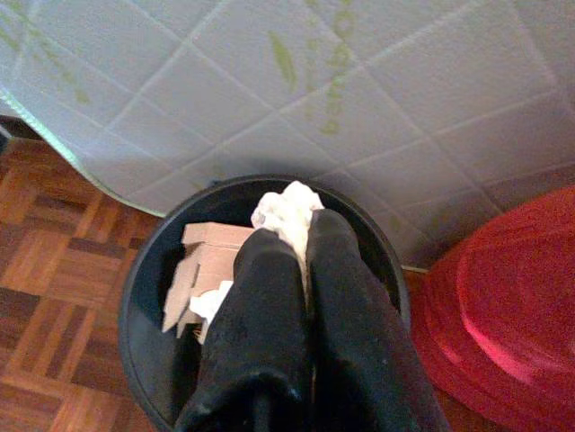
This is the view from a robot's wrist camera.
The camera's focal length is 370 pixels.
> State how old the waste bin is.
I can't tell the age of the bin from the photo.
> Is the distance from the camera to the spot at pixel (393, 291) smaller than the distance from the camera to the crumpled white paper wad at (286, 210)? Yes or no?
No
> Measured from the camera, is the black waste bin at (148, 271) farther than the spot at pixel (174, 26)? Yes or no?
Yes
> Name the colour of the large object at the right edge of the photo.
The large object at the right edge is red.
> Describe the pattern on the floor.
The floor has a parquet pattern of small wooden strips set in alternating directions.
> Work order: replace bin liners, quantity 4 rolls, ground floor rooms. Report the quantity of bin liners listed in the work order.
The work order lists 4 rolls of bin liners.
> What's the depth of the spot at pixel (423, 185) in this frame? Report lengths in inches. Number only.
17
